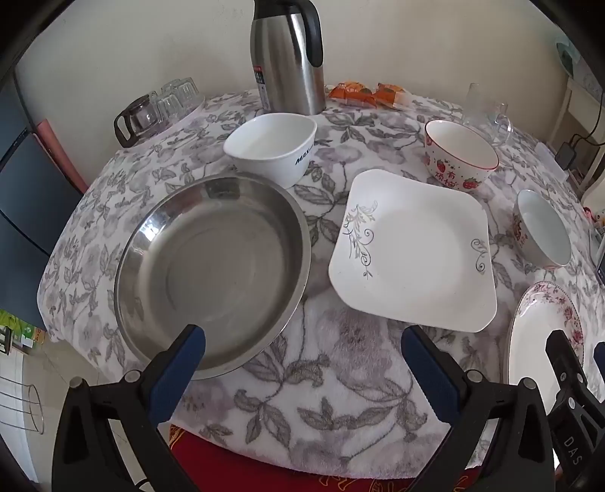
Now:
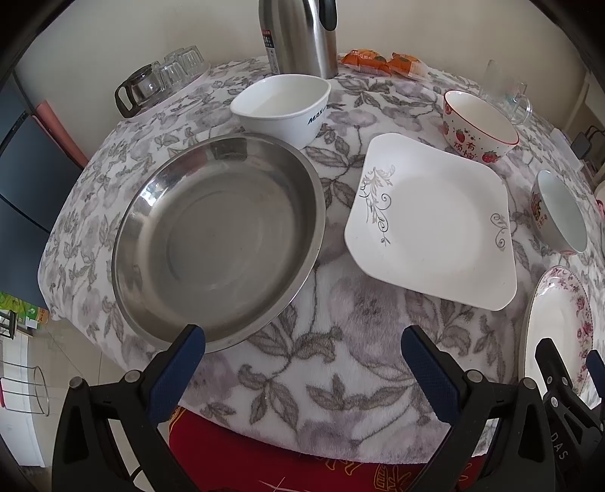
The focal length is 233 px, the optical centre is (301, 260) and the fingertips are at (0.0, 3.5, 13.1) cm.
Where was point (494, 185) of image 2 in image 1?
[474, 211]
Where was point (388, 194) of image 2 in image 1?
[371, 229]
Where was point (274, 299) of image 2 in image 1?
[266, 330]
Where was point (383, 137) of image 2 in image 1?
[366, 174]
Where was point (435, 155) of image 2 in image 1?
[416, 188]
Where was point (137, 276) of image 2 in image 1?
[139, 307]
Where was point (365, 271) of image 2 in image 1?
[348, 304]
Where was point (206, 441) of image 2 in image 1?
[205, 459]
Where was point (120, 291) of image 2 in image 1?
[122, 320]
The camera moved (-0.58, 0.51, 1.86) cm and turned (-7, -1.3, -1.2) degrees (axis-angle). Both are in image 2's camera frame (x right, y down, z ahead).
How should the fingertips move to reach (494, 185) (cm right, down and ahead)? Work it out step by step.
Same point in image 1: (474, 211)
Lens distortion: too large to triangulate
Depth ≈ 17.9 cm
Right of the camera ≈ 21.1 cm
Down from the camera ≈ -8.2 cm
Offset = (right, down, depth) − fingertips = (21.1, -8.2, 17.9) − (0.0, 3.5, 13.1) = (21.1, -11.7, 4.8) cm
Between the fingers? no
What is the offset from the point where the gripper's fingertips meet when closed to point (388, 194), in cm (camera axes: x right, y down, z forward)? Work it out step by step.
Same point in image 1: (371, 229)
Lens distortion: small
Without the rotation = (371, 229) rotated by (7, 1.3, 1.2) degrees = (380, 201)
Disparity in x = 380 − 388 = -8 px, too small to triangulate
Depth ≈ 21.1 cm
Right of the camera ≈ 8.5 cm
Down from the camera ≈ -6.5 cm
Offset = (right, down, depth) − fingertips = (8.5, -6.5, 21.1) − (0.0, 3.5, 13.1) = (8.5, -10.0, 8.0) cm
Between the fingers? no
